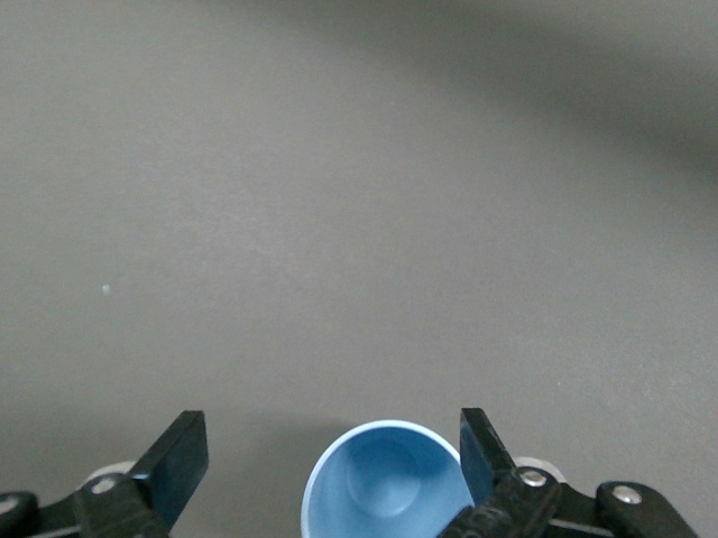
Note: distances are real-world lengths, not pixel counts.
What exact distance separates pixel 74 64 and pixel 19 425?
305 mm

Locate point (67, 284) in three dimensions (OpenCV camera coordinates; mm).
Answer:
(-224, 8, 328)

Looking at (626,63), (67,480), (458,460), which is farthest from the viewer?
(626,63)

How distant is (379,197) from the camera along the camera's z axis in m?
0.346

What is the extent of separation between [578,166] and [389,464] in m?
0.273

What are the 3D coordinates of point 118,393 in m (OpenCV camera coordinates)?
(-0.173, 0.085, 0.305)

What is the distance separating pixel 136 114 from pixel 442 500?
38.0 centimetres

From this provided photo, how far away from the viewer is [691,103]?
36.6 cm

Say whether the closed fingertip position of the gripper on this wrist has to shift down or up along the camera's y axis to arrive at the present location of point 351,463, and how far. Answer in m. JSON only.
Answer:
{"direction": "down", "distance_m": 0.061}

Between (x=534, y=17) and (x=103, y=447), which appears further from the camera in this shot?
(x=534, y=17)

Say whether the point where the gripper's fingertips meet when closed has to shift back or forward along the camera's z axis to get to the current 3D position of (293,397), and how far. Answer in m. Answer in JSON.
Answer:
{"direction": "forward", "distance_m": 0.140}

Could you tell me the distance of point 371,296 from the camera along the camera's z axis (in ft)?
1.062

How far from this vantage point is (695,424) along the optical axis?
0.296 meters

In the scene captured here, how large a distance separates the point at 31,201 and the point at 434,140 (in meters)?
0.330

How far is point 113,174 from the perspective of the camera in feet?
1.159

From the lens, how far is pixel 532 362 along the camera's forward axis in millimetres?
309

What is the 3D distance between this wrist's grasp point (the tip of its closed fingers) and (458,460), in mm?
109

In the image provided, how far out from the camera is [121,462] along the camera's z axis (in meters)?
0.292

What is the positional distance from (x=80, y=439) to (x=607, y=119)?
1.557 ft

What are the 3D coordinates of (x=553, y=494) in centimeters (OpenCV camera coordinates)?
(4.4, 5.1, 9.9)

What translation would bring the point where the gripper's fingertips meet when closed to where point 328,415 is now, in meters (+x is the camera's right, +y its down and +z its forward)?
(-0.013, 0.036, 0.137)

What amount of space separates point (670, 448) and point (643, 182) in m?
0.201

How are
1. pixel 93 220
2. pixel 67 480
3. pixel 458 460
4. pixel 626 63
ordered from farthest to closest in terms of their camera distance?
pixel 626 63
pixel 93 220
pixel 67 480
pixel 458 460

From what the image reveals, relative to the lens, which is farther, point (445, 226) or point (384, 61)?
point (384, 61)

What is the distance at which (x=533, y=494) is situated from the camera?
0.325 ft

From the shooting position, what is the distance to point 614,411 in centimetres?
29.9
